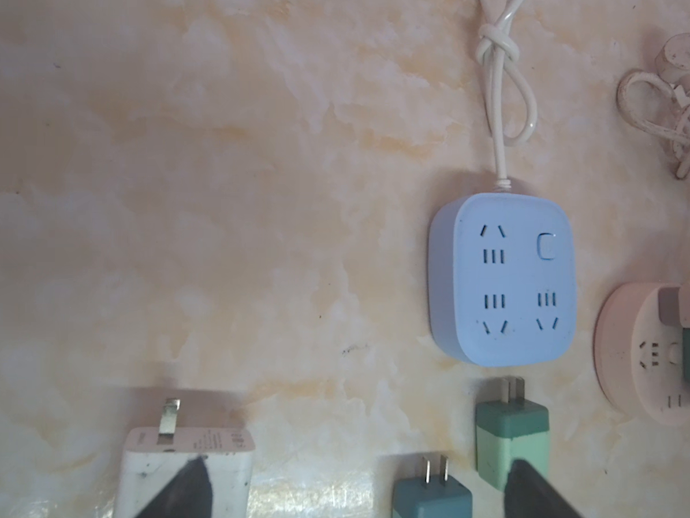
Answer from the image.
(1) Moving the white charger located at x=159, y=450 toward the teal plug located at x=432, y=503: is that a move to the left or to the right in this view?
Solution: right
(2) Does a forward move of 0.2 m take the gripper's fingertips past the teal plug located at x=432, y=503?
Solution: yes
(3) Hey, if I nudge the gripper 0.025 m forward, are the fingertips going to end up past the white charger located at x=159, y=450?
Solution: no
